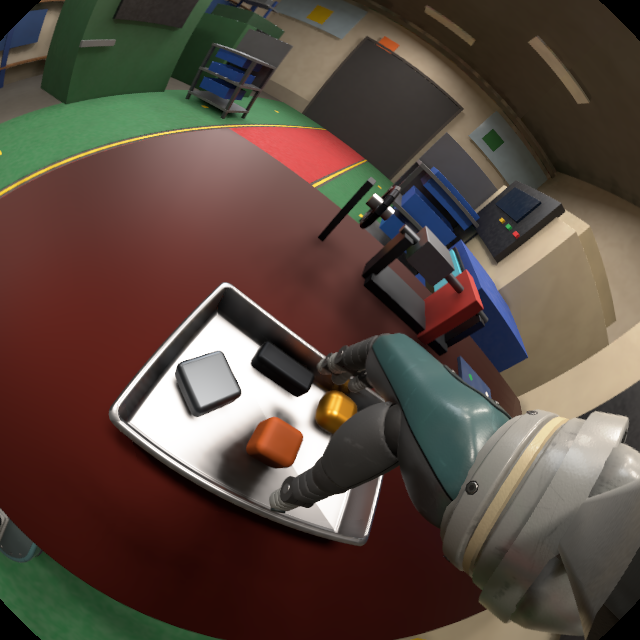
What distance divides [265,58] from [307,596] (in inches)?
187.79

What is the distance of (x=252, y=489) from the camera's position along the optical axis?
0.20 m

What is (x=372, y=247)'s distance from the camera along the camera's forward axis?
64.7 centimetres

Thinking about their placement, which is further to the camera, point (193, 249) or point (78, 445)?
point (193, 249)

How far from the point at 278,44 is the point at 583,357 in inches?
211.49

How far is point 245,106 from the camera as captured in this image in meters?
3.54

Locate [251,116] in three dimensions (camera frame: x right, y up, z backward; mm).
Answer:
(-1178, 3499, -3315)

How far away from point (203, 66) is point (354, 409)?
4.52 metres

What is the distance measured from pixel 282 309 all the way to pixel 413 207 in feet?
7.83

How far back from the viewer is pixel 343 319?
16.45 inches

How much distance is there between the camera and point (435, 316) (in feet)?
1.73

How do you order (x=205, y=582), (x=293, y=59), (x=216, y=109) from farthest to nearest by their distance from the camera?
(x=293, y=59)
(x=216, y=109)
(x=205, y=582)

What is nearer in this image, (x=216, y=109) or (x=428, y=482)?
(x=428, y=482)

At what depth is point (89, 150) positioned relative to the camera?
3.717 feet

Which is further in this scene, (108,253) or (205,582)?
(108,253)

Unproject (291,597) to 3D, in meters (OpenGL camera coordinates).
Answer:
(-0.029, -0.282, -0.148)

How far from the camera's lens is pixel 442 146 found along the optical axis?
2.16m

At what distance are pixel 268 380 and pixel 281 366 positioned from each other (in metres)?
0.03

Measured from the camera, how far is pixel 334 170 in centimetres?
378.8

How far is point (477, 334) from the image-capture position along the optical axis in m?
1.19

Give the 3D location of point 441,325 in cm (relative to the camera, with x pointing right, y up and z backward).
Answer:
(25.5, -1.2, -49.7)

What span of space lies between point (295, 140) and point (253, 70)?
4.982ft

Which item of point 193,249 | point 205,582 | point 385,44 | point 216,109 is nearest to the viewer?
point 205,582
